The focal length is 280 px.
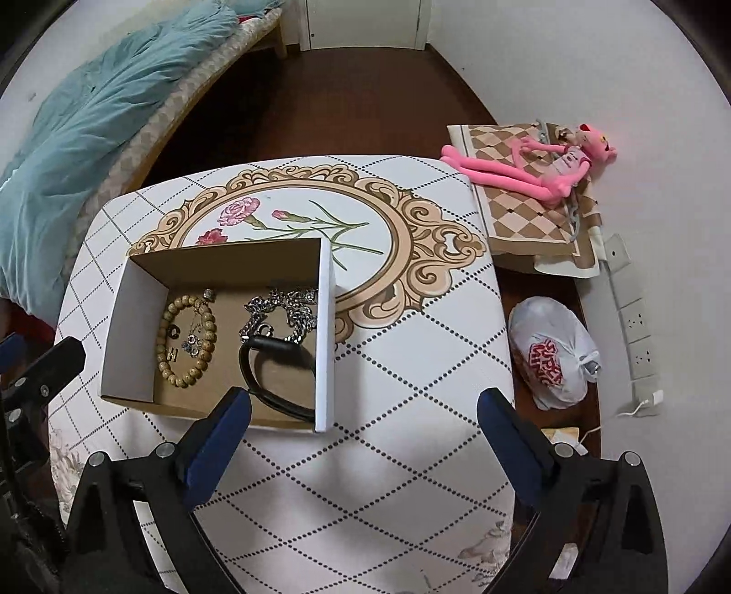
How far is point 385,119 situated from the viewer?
1010 mm

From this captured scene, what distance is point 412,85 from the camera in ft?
3.779

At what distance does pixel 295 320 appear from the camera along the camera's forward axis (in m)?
0.228

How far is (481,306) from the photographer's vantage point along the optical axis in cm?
23.7

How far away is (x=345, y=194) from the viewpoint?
278 mm

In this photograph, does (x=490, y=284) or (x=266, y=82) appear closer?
(x=490, y=284)

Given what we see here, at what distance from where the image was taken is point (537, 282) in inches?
28.50

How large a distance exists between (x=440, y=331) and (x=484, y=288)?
61 millimetres

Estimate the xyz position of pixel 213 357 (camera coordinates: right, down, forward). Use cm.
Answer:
(-12.9, 4.0, 21.6)

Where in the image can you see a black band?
[267,395]

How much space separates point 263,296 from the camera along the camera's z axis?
23.4 centimetres

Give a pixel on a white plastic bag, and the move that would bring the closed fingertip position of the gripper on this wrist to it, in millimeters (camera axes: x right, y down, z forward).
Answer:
(553,356), offset (390, 57, 352)

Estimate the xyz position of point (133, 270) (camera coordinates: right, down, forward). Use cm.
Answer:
(-19.4, -3.4, 17.7)

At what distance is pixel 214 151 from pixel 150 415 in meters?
1.167

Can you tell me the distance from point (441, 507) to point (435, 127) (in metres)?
1.280

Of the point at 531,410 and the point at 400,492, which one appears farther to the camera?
the point at 531,410

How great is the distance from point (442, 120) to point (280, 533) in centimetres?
141.3

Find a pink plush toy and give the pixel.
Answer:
[538,169]

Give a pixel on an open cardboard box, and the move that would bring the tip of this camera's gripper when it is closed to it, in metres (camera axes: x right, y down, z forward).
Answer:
(327, 319), offset (-0.021, -0.032, 0.027)

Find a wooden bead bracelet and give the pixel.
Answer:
(208,340)

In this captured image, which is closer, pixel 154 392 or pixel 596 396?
pixel 154 392

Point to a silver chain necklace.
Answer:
[293, 305]

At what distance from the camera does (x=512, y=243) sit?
21.28 inches
